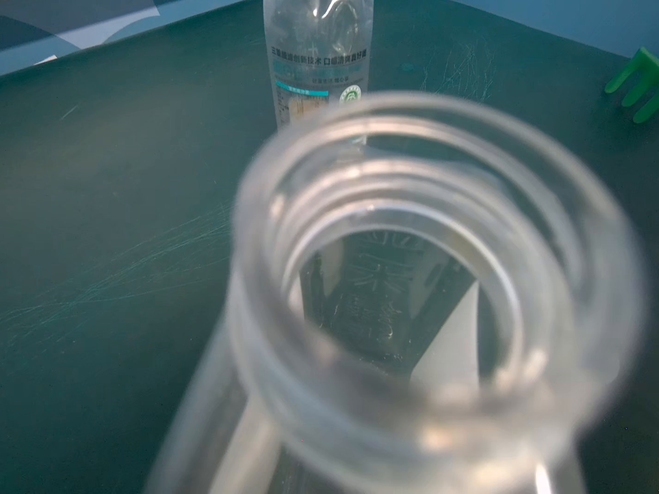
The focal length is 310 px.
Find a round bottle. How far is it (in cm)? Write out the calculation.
Pixel: (317, 33)
Edges: (264, 32), (372, 32)
Apparent size = 372 - 264 = 108 px
Physical size ≈ 5.6 cm
Distance = focal length × physical size / apparent size = 310 × 5.6 / 108 = 16.1 cm
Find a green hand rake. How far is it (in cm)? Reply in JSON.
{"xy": [655, 81], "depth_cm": 30.2}
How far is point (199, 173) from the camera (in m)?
0.25
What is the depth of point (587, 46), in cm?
40.8
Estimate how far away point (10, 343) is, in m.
0.17
